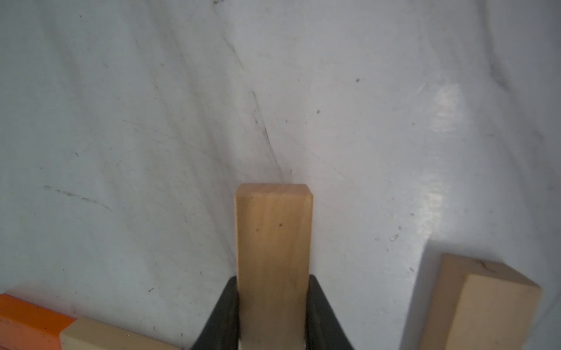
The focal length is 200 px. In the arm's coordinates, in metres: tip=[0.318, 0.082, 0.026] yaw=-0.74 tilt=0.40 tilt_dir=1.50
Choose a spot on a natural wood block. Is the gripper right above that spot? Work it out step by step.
Natural wood block: at (273, 236)
Spot straight below the gripper: (274, 287)
Error right in the picture ≈ 0.003 m
Error up in the picture ≈ 0.031 m
Picture right, in the arm's axes = (cos(yaw), sin(yaw)) = (cos(-0.74), sin(-0.74)) = (0.738, -0.674)
Picture up, in the arm's axes = (-sin(yaw), cos(yaw)) = (0.674, 0.738)
Move = error right × picture right + error up × picture up = 0.003 × (0.738, -0.674) + 0.031 × (0.674, 0.738) = (0.023, 0.021) m
Target = tip + move = (0.318, 0.082) + (0.023, 0.021) = (0.341, 0.103) m
Distance to move = √(0.023² + 0.021²) = 0.031 m
Lined up (within 0.02 m)? 0.031 ≥ 0.02, so no
